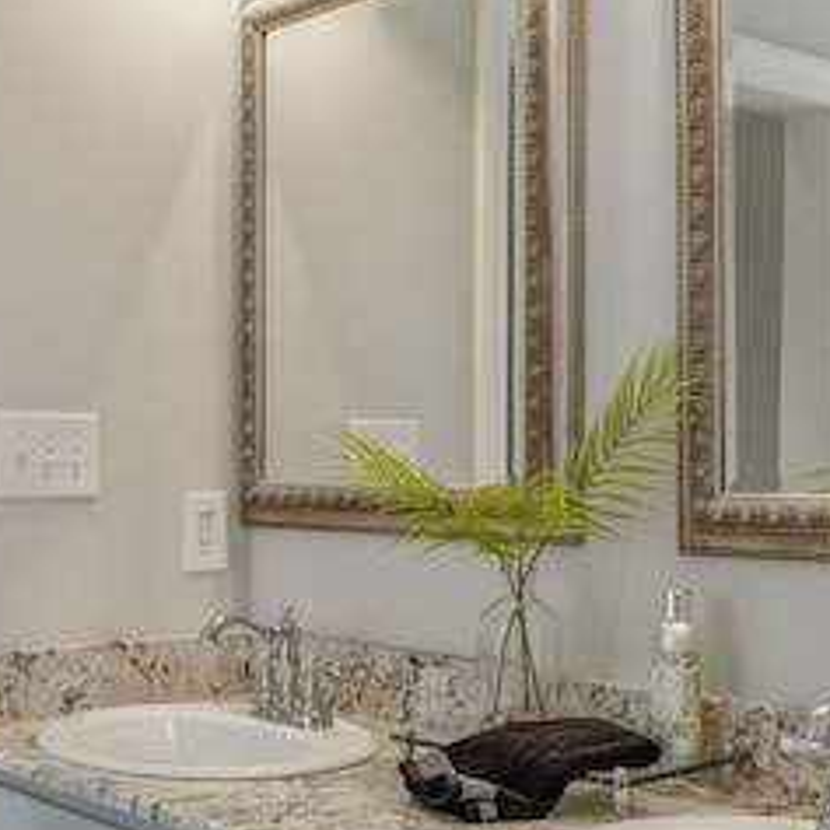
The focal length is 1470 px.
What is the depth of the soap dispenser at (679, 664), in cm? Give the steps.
Edges: (676, 589), (676, 758)
Real size ≈ 19.0 cm
Apparent size = 758 - 589 = 169 px
Distance from the camera = focal length * real size / apparent size = 1470 * 19.0 / 169 = 165.3 cm
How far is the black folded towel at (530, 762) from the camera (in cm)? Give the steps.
Edges: (402, 783), (662, 753)
Real size ≈ 27.6 cm
Apparent size = sqrt((662 - 402)^2 + (783 - 753)^2) = 262 px
Distance from the camera = focal length * real size / apparent size = 1470 * 27.6 / 262 = 154.9 cm
